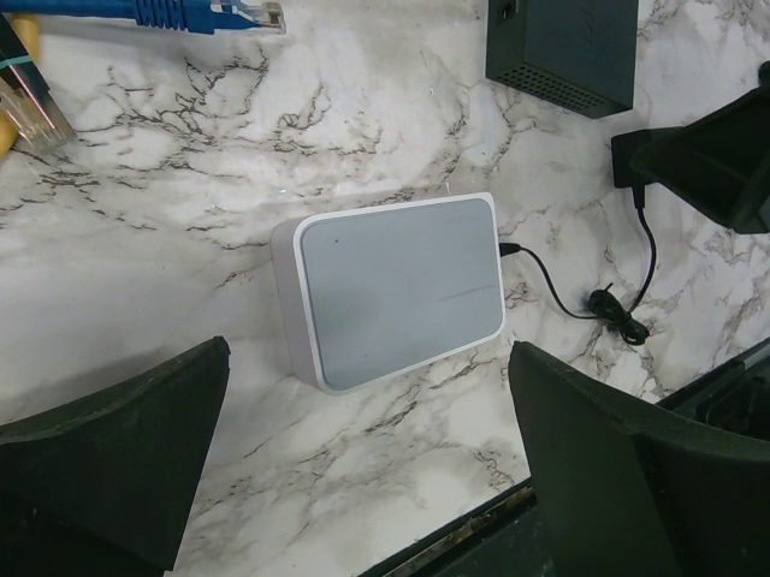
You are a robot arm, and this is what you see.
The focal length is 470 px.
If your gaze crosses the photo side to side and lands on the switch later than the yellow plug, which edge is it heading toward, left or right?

Right

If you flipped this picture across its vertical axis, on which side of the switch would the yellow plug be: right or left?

Right

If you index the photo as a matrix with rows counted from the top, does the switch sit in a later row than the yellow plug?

Yes

